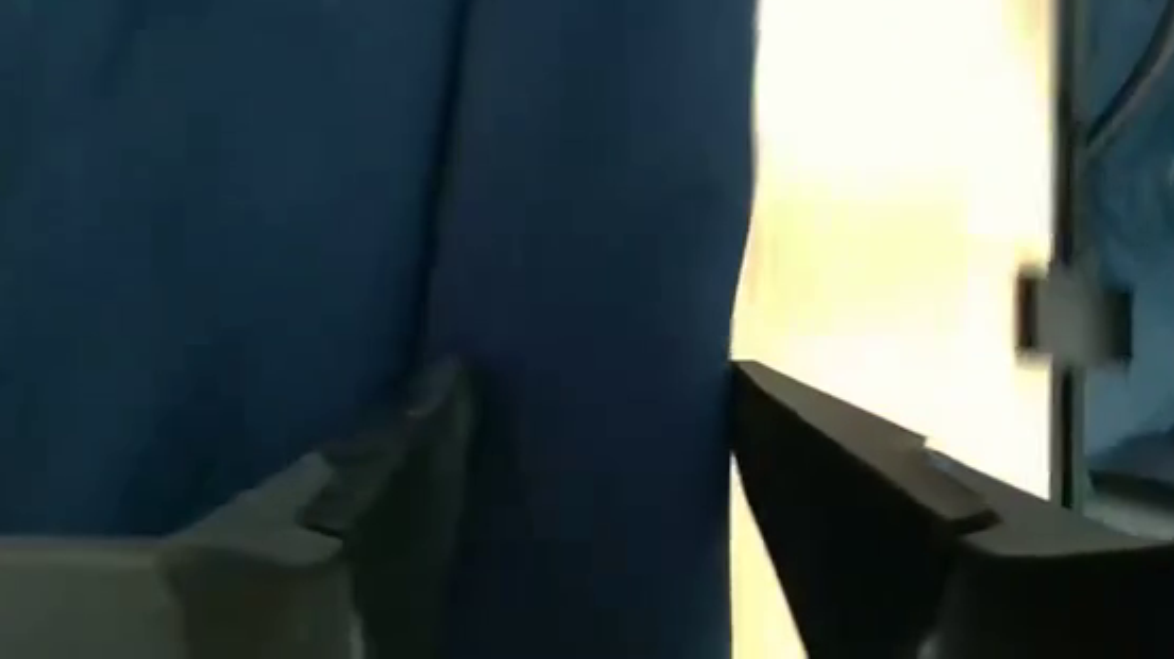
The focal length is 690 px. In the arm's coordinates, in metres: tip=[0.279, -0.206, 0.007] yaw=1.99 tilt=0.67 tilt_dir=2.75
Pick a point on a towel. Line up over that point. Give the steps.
Towel: at (600, 319)
Going straight down, the gripper lands at: (594, 406)
Offset right in the image: about 0.000 m
Offset up in the image: about 0.013 m
Image right, in the arm's axes = (cos(yaw), sin(yaw)) = (cos(1.99), sin(1.99)) = (-0.407, 0.913)
Image up, in the arm's axes = (-sin(yaw), cos(yaw)) = (-0.913, -0.407)
Move = offset right * image right + offset up * image up = 0.000 * (-0.407, 0.913) + 0.013 * (-0.913, -0.407) = (-0.012, -0.005) m
Target = tip + move = (0.279, -0.206) + (-0.012, -0.005) = (0.267, -0.211) m
Distance to move = sqrt((-0.012)^2 + (-0.005)^2) = 0.013 m
Lined up to begin with (within 0.02 m)? 0.013 < 0.02, so yes
